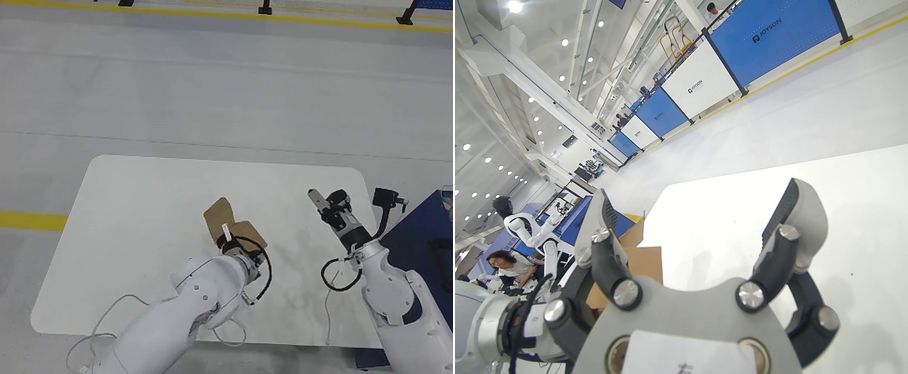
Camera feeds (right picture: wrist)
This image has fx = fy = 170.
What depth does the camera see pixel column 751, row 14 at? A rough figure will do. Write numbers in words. Two hundred one centimetres
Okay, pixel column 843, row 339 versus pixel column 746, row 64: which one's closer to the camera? Pixel column 843, row 339
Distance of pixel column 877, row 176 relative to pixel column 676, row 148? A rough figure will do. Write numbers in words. Three hundred twenty-nine centimetres
